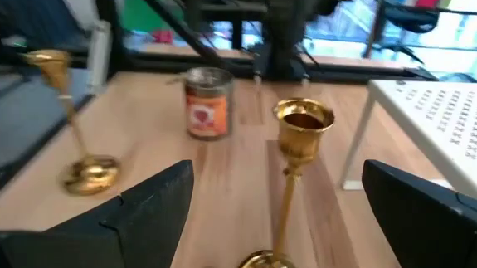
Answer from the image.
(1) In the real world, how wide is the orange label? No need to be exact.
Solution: 6 centimetres
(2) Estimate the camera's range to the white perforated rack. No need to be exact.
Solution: 23 centimetres
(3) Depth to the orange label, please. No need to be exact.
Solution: 39 centimetres
